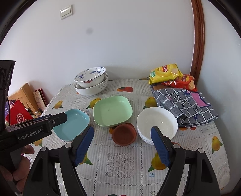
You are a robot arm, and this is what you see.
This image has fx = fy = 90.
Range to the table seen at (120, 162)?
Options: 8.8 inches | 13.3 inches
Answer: 8.8 inches
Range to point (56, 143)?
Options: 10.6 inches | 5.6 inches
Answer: 10.6 inches
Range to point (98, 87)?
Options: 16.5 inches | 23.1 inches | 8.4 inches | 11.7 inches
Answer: 16.5 inches
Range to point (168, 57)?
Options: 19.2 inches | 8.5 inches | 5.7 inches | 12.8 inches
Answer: 19.2 inches
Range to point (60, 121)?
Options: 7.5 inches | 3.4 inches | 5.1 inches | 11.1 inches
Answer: 5.1 inches
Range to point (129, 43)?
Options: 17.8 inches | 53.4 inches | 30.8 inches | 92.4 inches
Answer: 17.8 inches
